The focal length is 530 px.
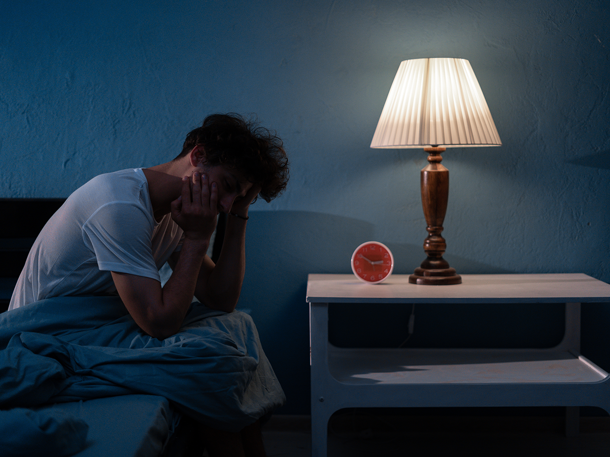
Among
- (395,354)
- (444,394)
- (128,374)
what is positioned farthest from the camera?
(395,354)

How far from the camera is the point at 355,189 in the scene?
1.86 m

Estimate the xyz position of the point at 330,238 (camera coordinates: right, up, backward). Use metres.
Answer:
(0.09, -0.04, -1.88)

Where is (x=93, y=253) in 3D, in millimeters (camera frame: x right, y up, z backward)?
(-478, -56, -1182)

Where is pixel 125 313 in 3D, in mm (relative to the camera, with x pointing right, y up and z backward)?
(-430, -205, -1260)

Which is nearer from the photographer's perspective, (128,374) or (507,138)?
(128,374)

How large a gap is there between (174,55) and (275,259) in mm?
797

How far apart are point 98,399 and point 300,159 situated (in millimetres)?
1096

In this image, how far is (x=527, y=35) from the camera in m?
1.80

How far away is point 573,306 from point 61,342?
159 cm

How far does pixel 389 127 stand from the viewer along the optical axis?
5.20ft

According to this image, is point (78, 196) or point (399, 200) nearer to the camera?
point (78, 196)

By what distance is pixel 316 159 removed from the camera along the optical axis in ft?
6.08

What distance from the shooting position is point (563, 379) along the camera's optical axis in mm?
1470

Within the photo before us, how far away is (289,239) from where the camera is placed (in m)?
1.88

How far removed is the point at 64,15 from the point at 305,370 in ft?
4.99

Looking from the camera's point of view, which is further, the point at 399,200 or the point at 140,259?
the point at 399,200

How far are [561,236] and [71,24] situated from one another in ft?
6.10

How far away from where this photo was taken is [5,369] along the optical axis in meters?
0.90

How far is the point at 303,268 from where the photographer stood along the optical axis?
6.21 ft

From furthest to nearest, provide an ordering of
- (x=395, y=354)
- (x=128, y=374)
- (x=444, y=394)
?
1. (x=395, y=354)
2. (x=444, y=394)
3. (x=128, y=374)

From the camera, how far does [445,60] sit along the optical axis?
5.19 ft

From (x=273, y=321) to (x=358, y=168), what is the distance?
626 millimetres
